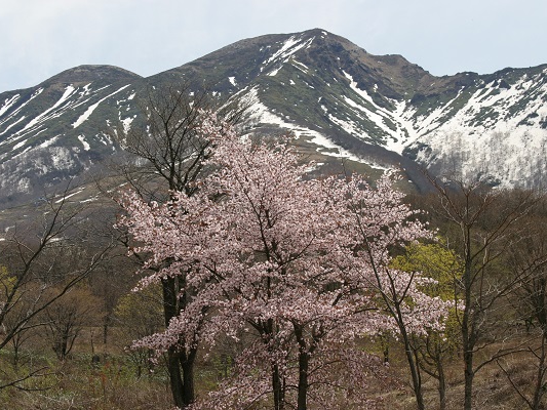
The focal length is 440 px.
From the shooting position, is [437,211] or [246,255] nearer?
[437,211]

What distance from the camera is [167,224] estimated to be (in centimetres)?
1172

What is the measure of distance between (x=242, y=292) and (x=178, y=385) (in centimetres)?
562

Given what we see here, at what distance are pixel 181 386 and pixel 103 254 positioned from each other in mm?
8189

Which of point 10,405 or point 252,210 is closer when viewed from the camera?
point 252,210

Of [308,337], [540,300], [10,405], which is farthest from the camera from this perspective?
[540,300]

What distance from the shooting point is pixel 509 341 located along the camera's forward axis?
81.7 ft

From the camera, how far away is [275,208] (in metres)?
11.4

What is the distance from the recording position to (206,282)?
13611 mm

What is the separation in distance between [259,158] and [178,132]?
6741 mm

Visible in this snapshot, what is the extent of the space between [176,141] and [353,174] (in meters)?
7.84

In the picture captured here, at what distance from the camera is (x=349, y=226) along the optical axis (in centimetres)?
1256

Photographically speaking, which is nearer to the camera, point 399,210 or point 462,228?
point 462,228

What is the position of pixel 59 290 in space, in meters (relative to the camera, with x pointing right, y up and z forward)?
(-18.76, -7.49, 39.07)

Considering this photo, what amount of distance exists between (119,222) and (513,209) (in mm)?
9878

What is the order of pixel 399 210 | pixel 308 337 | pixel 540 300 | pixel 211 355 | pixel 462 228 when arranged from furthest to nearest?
pixel 211 355, pixel 540 300, pixel 399 210, pixel 308 337, pixel 462 228

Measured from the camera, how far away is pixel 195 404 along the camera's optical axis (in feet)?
39.2

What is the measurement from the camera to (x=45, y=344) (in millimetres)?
38143

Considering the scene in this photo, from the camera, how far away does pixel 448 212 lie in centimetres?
668

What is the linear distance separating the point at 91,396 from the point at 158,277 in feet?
29.1

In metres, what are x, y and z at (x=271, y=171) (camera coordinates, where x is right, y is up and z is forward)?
(-0.05, 0.85, 11.34)

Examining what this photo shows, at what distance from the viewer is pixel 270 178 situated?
11221 millimetres

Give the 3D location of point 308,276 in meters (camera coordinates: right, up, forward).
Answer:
(0.94, -1.93, 11.96)
